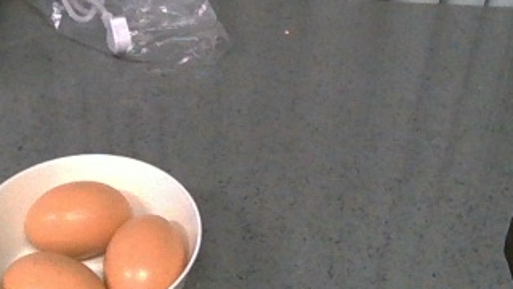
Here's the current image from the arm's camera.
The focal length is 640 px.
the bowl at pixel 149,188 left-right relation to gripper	left
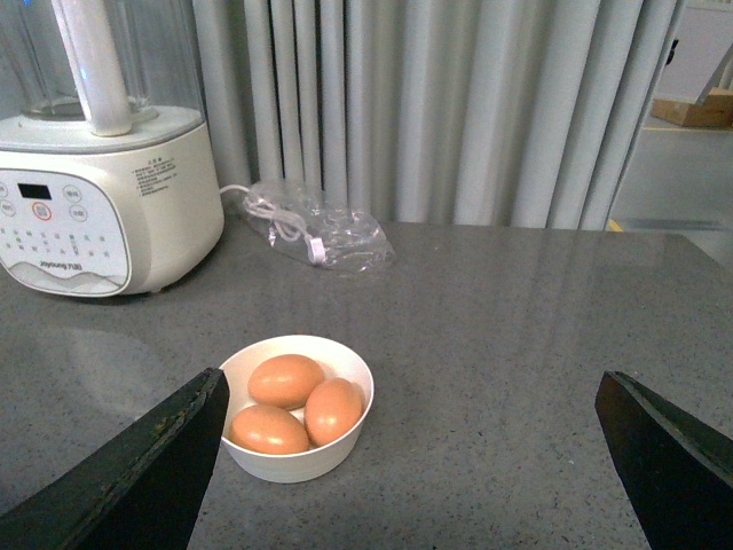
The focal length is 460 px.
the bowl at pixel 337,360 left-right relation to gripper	left
